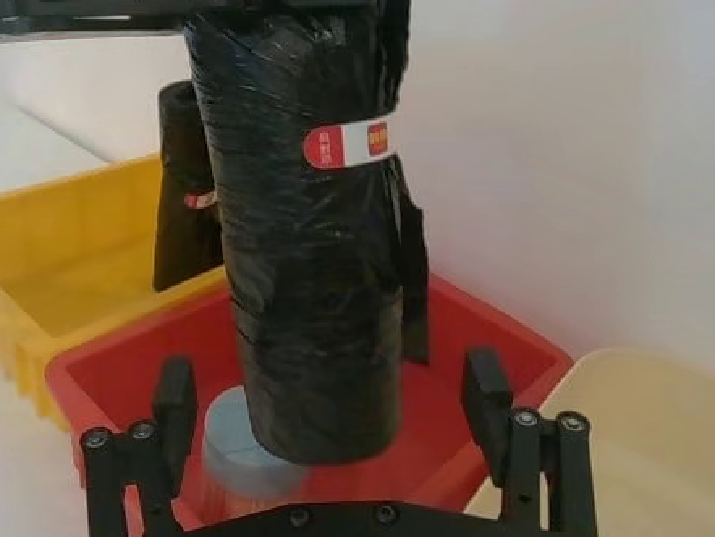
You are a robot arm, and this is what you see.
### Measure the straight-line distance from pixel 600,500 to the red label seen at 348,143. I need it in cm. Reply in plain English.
As the crow flies, pixel 600,500 to the red label seen at 348,143 is 31.9 cm.

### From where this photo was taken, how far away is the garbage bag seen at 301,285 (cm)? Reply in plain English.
The garbage bag seen at 301,285 lies at roughly 16.0 cm from the camera.

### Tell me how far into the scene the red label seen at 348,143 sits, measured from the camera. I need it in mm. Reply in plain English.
The range from the camera to the red label seen at 348,143 is 146 mm.

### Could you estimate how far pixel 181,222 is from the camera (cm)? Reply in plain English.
In this image, the depth of pixel 181,222 is roughly 43.2 cm.

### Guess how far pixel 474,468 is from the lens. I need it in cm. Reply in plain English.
The camera sees pixel 474,468 at a depth of 29.9 cm.

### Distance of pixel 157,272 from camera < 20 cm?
no

